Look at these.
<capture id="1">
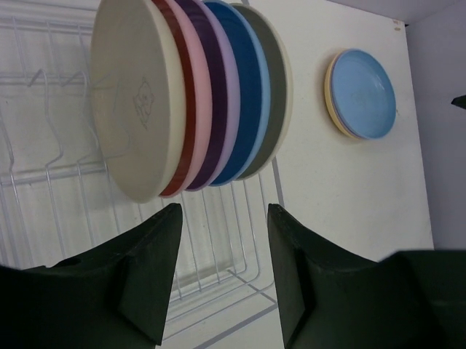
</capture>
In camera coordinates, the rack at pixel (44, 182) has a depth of 32.1 centimeters.
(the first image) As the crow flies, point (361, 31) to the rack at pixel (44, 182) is 72.1 centimeters.
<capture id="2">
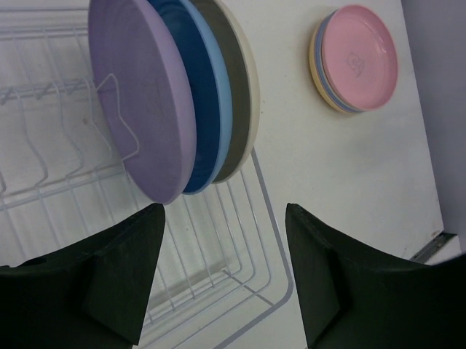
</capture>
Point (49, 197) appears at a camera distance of 31.4 centimeters.
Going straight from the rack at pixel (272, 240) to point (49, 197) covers 32.6 centimeters.
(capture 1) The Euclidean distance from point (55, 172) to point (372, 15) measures 78.1 centimeters.
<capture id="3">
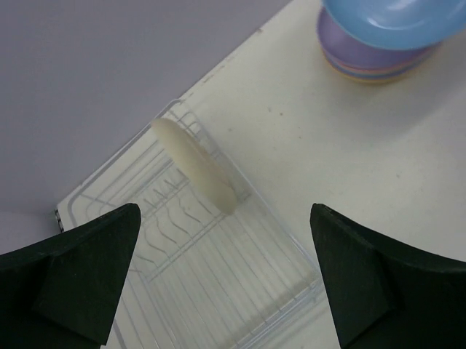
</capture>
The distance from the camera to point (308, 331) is 42.8 centimeters.
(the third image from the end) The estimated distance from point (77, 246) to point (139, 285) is 30.1 centimeters.
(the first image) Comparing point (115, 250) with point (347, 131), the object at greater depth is point (347, 131).
